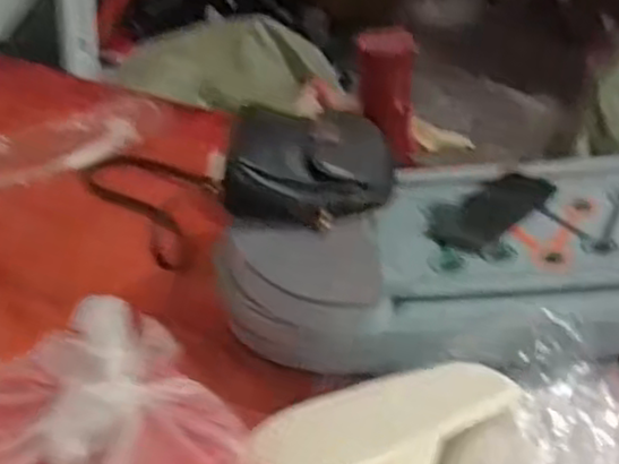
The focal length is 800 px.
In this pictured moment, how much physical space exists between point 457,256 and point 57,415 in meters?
0.429

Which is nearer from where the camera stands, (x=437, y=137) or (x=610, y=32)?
(x=437, y=137)

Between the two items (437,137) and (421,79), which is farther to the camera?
(421,79)

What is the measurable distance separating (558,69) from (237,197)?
5.606 feet

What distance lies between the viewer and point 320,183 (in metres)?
0.804

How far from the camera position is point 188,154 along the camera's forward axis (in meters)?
1.126

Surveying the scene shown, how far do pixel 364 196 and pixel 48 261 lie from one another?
1.296ft

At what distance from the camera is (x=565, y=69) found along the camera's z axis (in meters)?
2.258

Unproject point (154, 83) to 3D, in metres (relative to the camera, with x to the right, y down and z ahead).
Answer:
(-0.321, -0.308, 1.667)

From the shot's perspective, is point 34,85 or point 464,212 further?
point 34,85

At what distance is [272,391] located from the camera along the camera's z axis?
0.783 meters

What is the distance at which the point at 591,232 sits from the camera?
0.827 m

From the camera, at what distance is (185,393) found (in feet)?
1.992

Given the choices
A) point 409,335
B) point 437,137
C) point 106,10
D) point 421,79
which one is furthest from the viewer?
point 421,79

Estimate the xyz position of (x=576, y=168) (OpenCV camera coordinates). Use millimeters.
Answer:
(313, -75, 933)

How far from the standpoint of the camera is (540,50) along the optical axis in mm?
2250

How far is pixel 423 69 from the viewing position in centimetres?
241.4

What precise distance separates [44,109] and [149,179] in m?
0.512

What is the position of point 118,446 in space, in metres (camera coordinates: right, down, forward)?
(-0.130, 0.145, 0.546)

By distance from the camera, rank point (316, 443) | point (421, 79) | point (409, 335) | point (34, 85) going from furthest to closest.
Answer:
point (421, 79) → point (34, 85) → point (409, 335) → point (316, 443)

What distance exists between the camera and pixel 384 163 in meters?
0.842

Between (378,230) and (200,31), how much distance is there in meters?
1.005

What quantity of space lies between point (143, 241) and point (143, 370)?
40.4 cm
